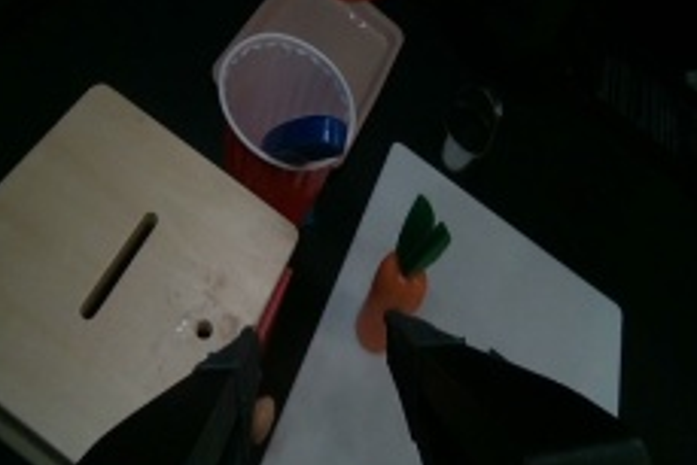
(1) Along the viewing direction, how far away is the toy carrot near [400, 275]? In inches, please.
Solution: approx. 13.2 inches
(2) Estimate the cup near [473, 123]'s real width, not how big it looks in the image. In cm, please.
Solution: approx. 4.9 centimeters
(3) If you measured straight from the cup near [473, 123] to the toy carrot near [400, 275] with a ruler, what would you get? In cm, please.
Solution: approx. 23.5 centimeters
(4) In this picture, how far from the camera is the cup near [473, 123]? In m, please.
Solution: approx. 0.507 meters
